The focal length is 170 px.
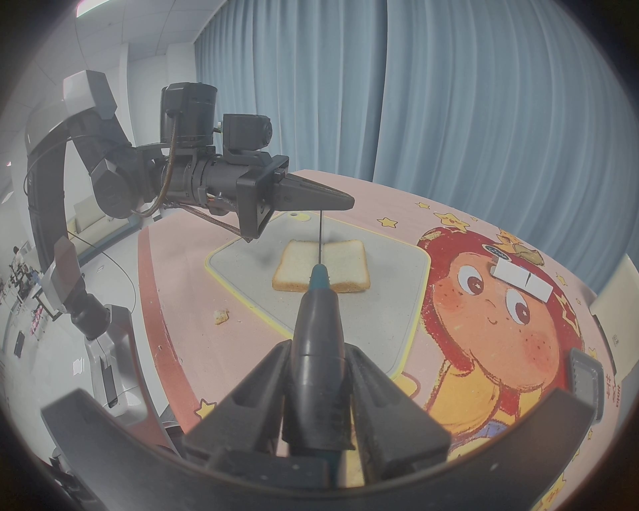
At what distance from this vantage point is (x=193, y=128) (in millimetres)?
110

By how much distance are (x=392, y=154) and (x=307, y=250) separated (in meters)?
0.907

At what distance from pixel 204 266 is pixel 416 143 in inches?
39.25

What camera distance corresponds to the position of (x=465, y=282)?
0.181m

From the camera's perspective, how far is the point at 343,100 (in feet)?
2.591

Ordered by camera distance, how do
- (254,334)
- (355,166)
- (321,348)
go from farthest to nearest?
1. (355,166)
2. (254,334)
3. (321,348)

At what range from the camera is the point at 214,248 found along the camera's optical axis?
0.774ft

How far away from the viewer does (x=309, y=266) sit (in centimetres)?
18.1

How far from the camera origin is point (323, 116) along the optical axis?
3.108 ft

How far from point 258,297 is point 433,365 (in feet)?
0.566

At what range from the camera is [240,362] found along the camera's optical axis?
0.118m

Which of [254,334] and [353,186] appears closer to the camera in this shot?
[254,334]

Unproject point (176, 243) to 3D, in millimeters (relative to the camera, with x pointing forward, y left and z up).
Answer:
(249, 248, 22)

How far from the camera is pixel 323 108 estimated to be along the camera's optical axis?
913 millimetres

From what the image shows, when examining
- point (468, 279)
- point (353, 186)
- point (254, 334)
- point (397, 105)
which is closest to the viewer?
point (254, 334)

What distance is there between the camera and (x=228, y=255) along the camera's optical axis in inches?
8.62

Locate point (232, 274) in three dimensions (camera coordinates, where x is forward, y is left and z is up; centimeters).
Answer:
(19.2, 10.2, -2.3)

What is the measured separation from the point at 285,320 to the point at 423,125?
0.986 metres

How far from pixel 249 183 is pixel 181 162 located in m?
0.096

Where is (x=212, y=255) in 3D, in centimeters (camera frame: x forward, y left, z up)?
(21.9, 14.9, 0.0)

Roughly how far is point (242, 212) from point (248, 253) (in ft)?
0.367

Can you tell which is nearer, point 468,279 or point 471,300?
point 471,300

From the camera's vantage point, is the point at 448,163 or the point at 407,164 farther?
the point at 407,164
